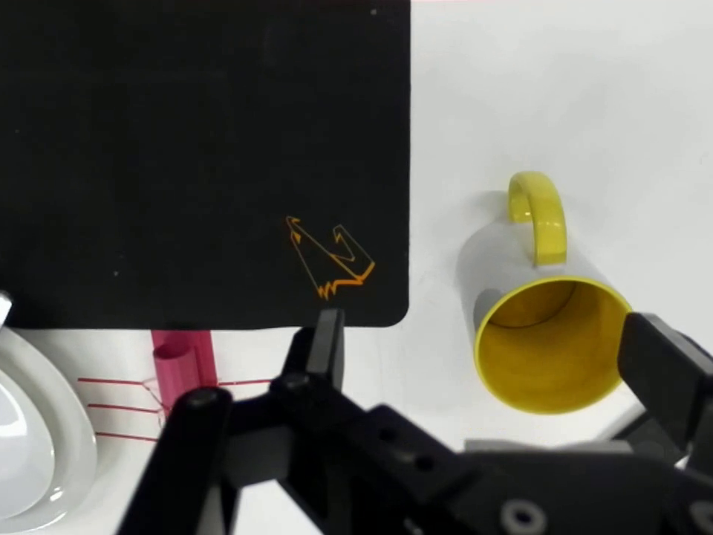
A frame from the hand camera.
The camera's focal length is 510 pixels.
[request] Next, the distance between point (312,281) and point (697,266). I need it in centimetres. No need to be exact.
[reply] 26 centimeters
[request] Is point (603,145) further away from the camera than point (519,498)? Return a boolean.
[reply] true
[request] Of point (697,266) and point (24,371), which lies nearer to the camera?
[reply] point (697,266)
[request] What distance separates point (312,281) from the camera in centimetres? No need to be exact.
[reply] 35 centimeters
